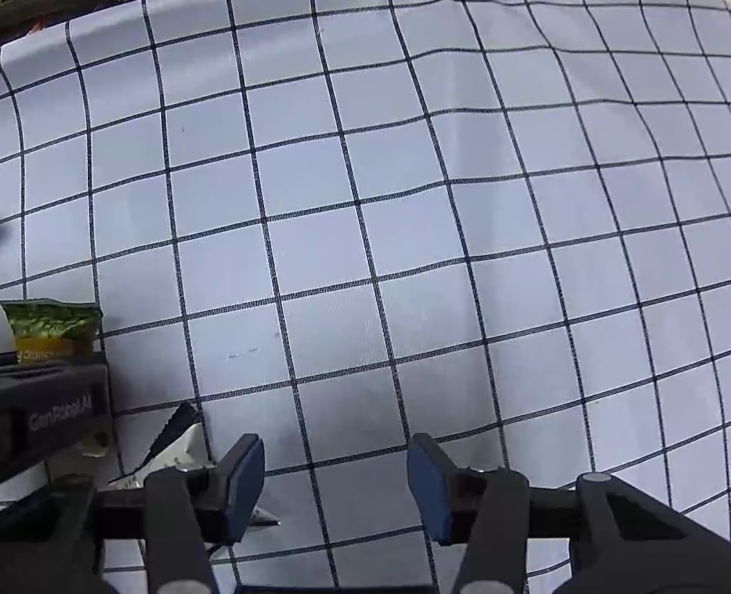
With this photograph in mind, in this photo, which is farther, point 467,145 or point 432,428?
point 467,145

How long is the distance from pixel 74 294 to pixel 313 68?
0.499ft

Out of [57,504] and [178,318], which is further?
[178,318]

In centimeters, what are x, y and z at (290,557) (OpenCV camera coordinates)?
(-3.0, 10.6, 18.9)

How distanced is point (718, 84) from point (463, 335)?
0.235m

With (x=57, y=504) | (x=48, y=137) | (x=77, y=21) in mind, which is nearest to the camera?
(x=57, y=504)

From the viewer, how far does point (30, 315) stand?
175 mm

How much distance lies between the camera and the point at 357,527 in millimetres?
193

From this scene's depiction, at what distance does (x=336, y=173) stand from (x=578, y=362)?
0.133 m

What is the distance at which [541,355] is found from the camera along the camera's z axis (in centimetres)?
20.9

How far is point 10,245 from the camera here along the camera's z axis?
0.207 m

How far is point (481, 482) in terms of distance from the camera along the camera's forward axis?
9.1 cm

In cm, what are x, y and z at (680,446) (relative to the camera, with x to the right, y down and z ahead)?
(15.0, 6.8, 20.4)

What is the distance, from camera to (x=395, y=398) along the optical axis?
0.203 metres

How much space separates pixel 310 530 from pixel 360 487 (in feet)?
0.090

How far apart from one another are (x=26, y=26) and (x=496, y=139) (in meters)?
0.263

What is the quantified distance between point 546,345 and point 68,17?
0.296m

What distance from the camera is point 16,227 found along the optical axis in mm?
209

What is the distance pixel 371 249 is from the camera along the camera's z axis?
214 mm

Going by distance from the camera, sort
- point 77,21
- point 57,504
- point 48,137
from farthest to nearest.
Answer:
point 48,137 > point 77,21 > point 57,504

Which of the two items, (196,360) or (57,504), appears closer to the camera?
(57,504)

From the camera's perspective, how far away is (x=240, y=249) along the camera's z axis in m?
0.212

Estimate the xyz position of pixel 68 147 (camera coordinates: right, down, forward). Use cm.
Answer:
(-14.5, -7.6, 21.7)
